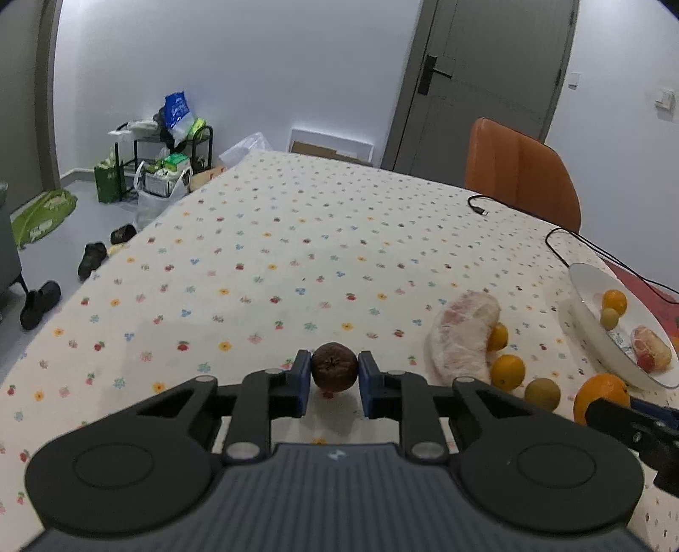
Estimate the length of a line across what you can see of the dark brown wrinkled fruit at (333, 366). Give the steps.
True size ≈ 2.3 cm
Opposite edges: (322, 345), (346, 390)
Apparent size = √((346 − 322)² + (390 − 345)²) = 51 px
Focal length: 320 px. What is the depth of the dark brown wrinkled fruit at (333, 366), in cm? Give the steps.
Distance from the camera = focal length × true size ÷ apparent size = 320 × 2.3 ÷ 51 = 14.4 cm
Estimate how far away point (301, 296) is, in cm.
22.4
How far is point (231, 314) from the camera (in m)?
0.20
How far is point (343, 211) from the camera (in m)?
0.35
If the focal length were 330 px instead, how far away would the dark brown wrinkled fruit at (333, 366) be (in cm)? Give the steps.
Distance from the camera = focal length × true size ÷ apparent size = 330 × 2.3 ÷ 51 = 14.9 cm
